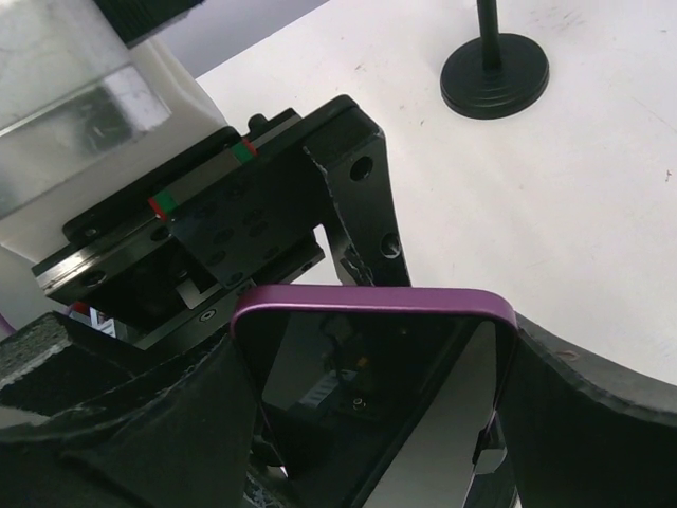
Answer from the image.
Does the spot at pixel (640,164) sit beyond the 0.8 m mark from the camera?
No.

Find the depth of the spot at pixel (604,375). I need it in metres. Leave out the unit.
0.081

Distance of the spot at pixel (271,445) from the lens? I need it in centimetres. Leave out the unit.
13.2

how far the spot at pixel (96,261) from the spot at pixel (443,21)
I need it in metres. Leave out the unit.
0.548

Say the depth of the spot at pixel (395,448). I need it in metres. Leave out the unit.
0.128

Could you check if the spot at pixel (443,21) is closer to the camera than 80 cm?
Yes.

